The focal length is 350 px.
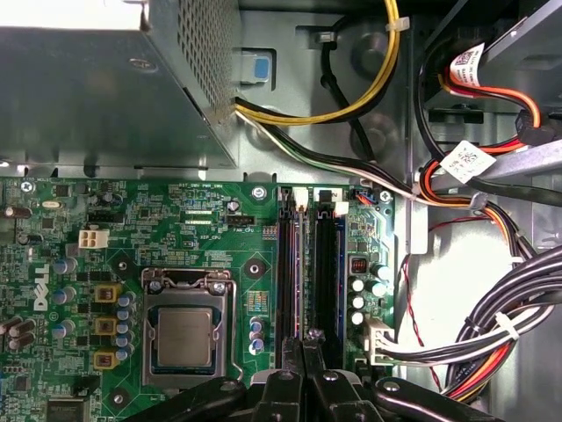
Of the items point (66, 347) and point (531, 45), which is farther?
point (66, 347)

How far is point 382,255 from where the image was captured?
0.20m

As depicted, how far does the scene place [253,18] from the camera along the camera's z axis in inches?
8.45

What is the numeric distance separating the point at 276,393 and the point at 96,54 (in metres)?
0.09

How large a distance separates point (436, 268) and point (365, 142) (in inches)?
3.54

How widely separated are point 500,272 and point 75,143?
0.25 m

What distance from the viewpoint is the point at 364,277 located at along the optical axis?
19.5 cm

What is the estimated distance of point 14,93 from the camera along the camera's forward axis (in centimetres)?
9.1

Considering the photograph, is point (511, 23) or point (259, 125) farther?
point (259, 125)

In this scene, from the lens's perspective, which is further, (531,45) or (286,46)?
(286,46)

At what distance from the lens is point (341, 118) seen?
16.8cm

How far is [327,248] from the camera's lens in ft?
0.62

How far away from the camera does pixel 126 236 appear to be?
0.651 feet

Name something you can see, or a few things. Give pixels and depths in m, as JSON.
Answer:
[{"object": "processor", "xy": [185, 338], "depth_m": 0.192}, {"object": "green motherboard", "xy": [176, 221], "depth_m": 0.199}, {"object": "grey power-supply box", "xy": [106, 98], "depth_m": 0.093}]

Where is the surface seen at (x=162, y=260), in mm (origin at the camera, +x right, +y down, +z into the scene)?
(-67, 26, 198)

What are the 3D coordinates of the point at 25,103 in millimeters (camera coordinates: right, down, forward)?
(-73, -32, 99)

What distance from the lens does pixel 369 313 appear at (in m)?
0.19

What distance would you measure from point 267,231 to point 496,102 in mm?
147
